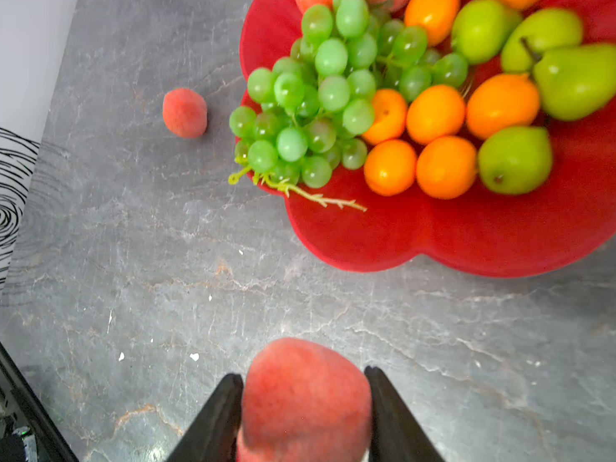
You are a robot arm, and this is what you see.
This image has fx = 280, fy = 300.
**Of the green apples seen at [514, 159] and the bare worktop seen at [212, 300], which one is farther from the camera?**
bare worktop

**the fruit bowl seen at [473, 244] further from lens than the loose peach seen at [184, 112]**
No

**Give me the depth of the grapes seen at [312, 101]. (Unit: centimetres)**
17.0

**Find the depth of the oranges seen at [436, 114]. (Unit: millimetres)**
162

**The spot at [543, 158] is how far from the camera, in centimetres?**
13.0

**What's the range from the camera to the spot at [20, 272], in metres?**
0.461

